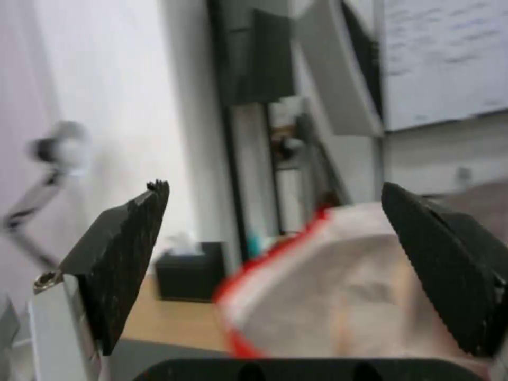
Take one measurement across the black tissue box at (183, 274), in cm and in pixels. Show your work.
Real size ≈ 20.2 cm
Opposite edges: (157, 277), (224, 270)
Size in the image = √((224 - 157)² + (277 - 270)²) = 67 px
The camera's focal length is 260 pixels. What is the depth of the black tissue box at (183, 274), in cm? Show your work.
Distance = focal length × real size / size in the image = 260 × 20.2 / 67 = 78.4 cm
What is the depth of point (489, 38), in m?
2.006
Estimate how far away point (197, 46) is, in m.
0.877
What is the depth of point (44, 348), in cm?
6.1
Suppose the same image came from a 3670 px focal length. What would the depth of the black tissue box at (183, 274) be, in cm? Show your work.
Distance = focal length × real size / size in the image = 3670 × 20.2 / 67 = 1106.5 cm
